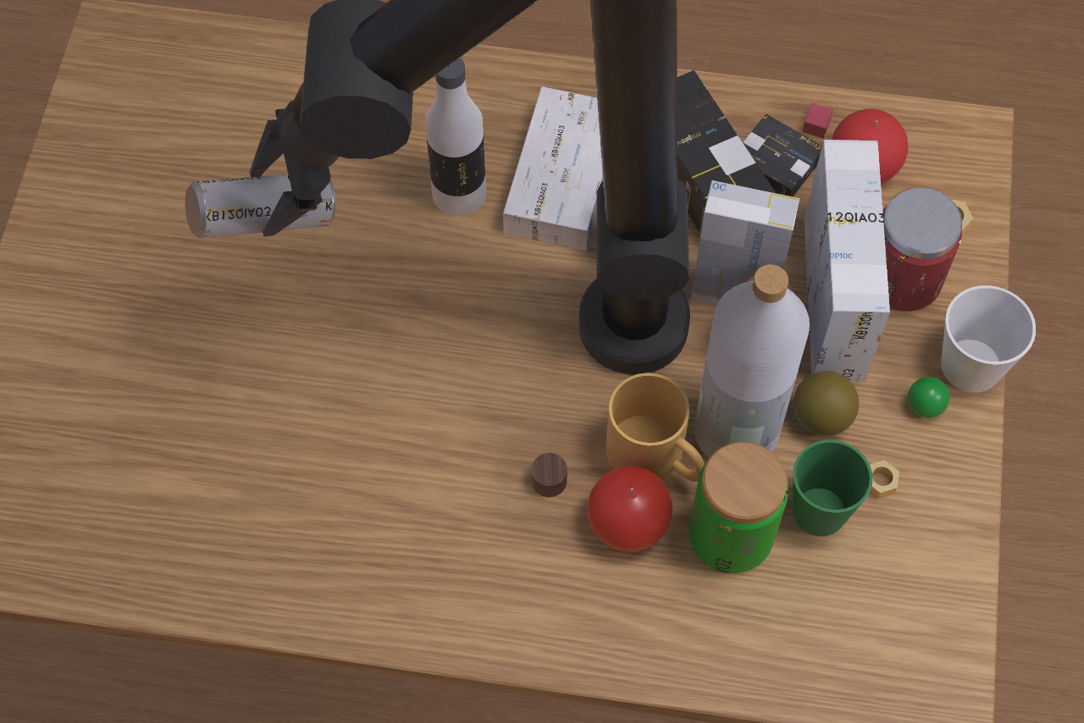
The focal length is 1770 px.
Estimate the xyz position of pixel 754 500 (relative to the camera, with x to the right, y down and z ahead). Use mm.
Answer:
(198, 129, 1641)

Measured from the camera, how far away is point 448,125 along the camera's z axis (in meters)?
1.810

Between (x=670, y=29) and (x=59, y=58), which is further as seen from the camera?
(x=59, y=58)

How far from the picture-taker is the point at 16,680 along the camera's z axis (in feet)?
8.757

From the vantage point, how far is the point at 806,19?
324.1 centimetres

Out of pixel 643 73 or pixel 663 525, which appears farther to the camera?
pixel 663 525

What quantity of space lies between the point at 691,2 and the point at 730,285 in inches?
60.10

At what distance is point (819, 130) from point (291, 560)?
0.757 m

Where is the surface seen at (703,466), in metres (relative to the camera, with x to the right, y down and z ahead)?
(0.153, 0.100, 1.678)

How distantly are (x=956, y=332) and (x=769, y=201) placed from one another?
0.269 metres

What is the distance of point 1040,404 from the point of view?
9.457 feet

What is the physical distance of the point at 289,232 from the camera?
6.360 feet

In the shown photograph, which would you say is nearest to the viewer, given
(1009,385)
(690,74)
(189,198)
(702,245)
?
(189,198)

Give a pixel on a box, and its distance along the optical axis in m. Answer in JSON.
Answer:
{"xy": [740, 238], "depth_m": 1.765}

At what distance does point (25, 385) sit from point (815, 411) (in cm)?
81.9

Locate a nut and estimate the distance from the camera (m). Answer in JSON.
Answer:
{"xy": [891, 476], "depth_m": 1.794}

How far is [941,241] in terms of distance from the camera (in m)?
1.791

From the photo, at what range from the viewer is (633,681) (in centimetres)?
170.6

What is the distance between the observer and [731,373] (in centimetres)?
163.8
